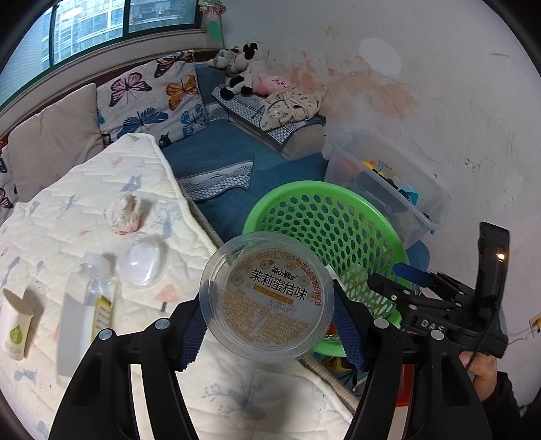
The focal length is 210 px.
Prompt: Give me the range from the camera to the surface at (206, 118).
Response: Its depth is about 103.9 centimeters.

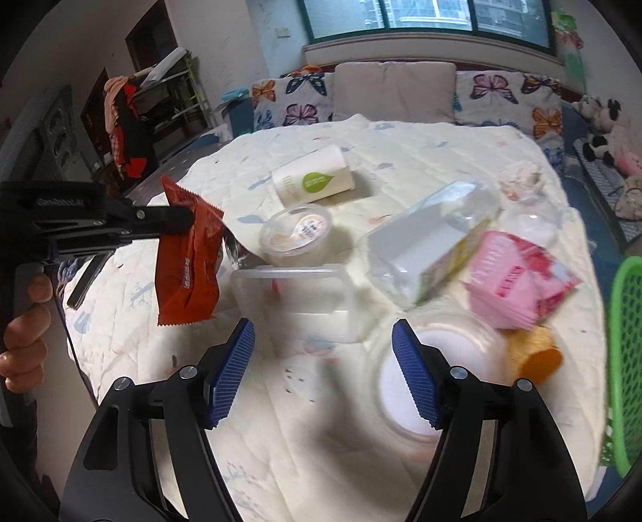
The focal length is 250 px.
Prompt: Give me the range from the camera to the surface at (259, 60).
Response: Its depth is about 121.3 centimeters.

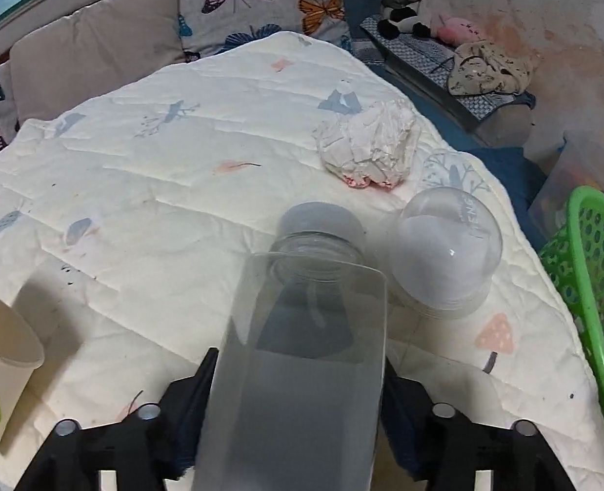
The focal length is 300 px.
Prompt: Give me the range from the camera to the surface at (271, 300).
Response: Its depth is about 9.8 centimeters.

